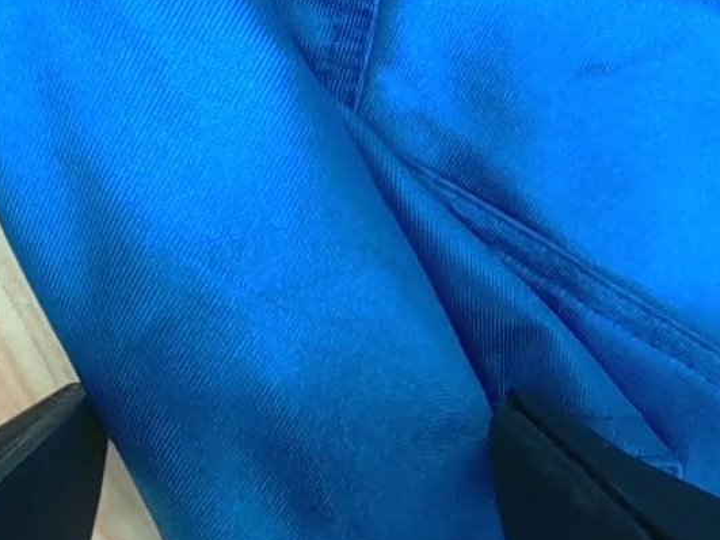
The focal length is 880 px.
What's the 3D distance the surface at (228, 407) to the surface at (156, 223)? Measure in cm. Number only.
2.9
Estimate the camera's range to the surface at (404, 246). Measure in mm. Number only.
134
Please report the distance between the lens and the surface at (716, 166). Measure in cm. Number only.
15.1
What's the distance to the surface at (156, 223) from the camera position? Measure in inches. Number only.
4.7
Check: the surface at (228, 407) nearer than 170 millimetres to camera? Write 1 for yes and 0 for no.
1
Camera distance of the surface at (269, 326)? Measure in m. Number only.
0.124
